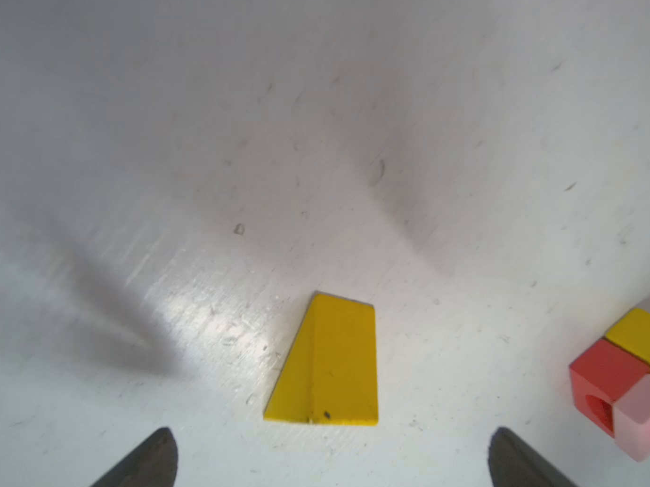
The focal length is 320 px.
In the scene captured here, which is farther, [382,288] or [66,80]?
[382,288]

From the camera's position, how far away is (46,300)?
0.280ft

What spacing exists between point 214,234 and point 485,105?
10.2 centimetres

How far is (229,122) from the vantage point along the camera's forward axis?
88 millimetres

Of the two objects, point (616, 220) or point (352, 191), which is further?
point (616, 220)

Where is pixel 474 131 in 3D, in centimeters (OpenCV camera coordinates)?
(5.4, -3.7, 11.6)

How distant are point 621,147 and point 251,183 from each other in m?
0.168

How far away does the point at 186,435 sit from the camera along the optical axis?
0.117 m

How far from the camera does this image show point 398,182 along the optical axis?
11.2cm

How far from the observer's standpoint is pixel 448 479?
20.4 cm

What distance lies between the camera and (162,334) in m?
0.100

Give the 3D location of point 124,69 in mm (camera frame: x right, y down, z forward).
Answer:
(-46, -37, 76)

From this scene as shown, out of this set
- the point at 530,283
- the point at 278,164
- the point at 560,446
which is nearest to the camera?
the point at 278,164

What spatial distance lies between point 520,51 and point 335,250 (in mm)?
89

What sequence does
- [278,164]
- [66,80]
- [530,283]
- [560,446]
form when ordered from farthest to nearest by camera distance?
[560,446]
[530,283]
[278,164]
[66,80]

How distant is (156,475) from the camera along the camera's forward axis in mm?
77

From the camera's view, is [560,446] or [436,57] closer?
[436,57]

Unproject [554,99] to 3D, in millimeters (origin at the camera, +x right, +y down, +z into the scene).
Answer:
(88, -51, 124)

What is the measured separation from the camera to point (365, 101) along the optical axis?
99 millimetres

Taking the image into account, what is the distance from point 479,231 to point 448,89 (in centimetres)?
5.6

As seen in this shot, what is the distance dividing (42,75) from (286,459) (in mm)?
152

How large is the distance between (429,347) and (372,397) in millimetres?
51

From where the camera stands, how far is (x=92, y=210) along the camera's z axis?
0.082 m
